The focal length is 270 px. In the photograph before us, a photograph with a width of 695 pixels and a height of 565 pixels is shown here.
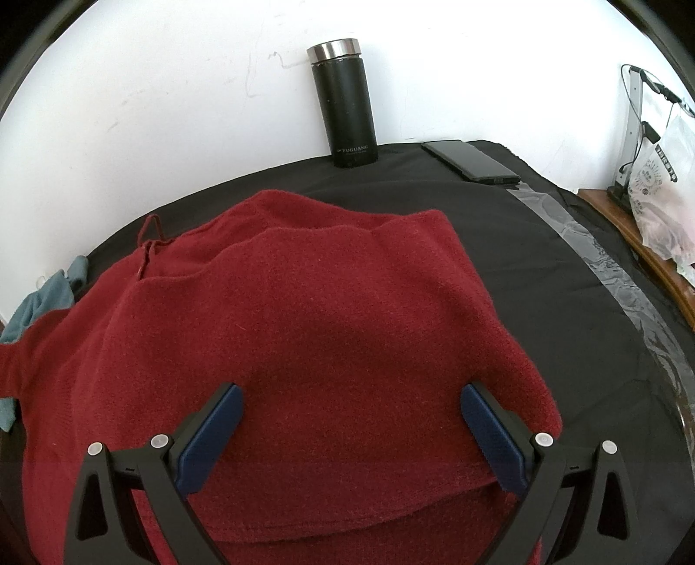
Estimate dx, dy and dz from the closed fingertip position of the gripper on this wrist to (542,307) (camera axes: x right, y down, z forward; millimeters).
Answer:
(119, -36, 6)

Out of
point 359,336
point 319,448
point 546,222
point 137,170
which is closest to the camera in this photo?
point 319,448

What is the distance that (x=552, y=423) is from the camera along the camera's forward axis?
0.08 metres

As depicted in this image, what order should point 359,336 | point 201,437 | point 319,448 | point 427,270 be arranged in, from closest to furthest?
point 201,437, point 319,448, point 359,336, point 427,270

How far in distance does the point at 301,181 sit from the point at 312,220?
172 mm

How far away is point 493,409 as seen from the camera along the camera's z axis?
76mm

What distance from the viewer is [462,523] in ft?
0.24

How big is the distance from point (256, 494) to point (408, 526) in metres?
0.06

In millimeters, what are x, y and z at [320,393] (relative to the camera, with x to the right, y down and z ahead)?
(-11, 34, 101)

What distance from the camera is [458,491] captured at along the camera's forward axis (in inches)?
3.02

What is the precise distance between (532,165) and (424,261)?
1.689 feet

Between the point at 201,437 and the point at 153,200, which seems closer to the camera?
the point at 201,437

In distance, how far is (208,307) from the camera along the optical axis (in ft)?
0.40

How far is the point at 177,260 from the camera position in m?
0.16

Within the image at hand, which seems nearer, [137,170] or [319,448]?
[319,448]

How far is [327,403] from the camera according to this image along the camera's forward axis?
9.9 centimetres

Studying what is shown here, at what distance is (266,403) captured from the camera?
0.10 m

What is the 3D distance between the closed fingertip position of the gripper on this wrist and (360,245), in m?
0.07

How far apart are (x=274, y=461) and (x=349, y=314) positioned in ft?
0.22

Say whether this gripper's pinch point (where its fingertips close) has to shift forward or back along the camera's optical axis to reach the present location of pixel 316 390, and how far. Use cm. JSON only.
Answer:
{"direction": "back", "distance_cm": 2.7}

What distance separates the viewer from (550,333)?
0.405 feet

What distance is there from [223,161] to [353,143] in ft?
0.68

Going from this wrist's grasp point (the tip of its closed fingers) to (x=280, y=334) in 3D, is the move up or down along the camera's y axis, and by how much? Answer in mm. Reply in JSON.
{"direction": "up", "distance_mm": 25}

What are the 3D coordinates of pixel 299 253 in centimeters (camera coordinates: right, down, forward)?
(-2.6, -2.8, 13.5)

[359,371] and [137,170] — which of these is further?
[137,170]

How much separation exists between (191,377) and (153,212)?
41.9 centimetres

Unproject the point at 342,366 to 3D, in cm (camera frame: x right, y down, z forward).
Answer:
(-0.3, 2.3, 10.6)
